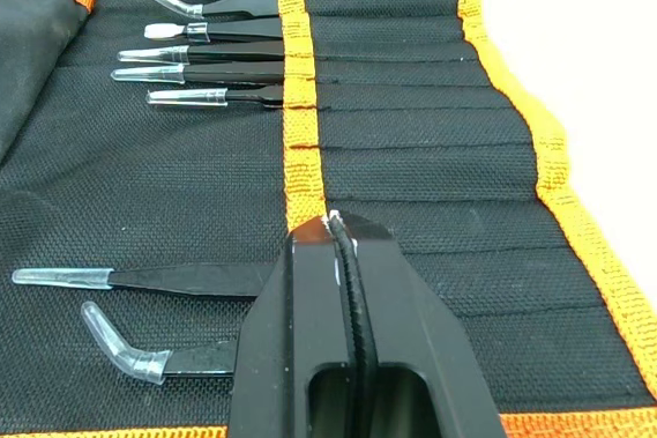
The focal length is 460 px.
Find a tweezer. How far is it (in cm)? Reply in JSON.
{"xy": [266, 28], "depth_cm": 16.7}
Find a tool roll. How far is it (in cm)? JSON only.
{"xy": [50, 166], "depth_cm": 13.2}
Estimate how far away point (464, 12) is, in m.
0.173
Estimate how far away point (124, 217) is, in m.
0.117
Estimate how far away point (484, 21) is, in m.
0.171
